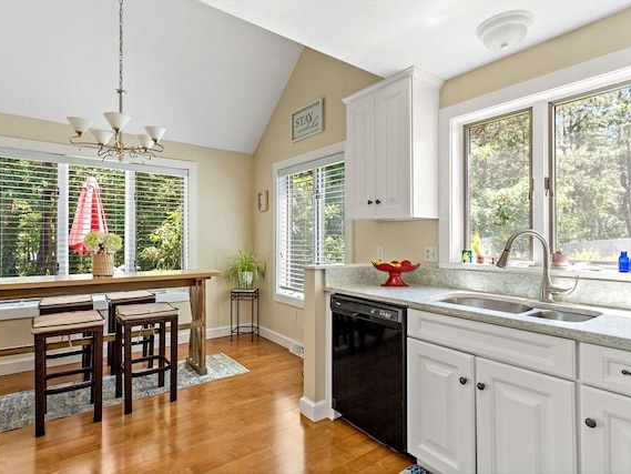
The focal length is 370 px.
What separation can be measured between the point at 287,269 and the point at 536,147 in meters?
2.81

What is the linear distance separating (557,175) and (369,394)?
1718mm

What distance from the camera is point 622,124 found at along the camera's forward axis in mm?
2021

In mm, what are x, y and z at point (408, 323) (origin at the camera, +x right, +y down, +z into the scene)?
(511, 476, 2074)

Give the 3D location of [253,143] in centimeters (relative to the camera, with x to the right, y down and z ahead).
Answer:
(-80, -120, 481)

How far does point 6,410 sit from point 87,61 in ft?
9.54

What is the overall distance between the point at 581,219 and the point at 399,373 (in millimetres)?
1346

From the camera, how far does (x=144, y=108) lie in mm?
3863

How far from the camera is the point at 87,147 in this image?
3.74 meters

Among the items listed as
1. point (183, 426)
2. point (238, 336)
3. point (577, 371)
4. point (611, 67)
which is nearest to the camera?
point (577, 371)

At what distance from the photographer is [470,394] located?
1.79 meters

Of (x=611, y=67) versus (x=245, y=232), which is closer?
(x=611, y=67)

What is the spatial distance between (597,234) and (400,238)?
125 centimetres

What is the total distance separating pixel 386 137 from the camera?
2.70 metres

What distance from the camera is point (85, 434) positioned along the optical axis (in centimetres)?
236

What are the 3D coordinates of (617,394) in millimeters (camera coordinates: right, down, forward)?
(1070, 559, 1359)

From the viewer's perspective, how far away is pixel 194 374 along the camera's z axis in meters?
3.39

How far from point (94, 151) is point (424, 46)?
133 inches

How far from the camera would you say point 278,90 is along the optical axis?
4.33 meters

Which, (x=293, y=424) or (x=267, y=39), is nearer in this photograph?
(x=293, y=424)

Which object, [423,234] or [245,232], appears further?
[245,232]

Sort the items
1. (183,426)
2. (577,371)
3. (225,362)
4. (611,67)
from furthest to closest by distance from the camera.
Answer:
(225,362)
(183,426)
(611,67)
(577,371)

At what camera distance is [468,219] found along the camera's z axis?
2677 millimetres
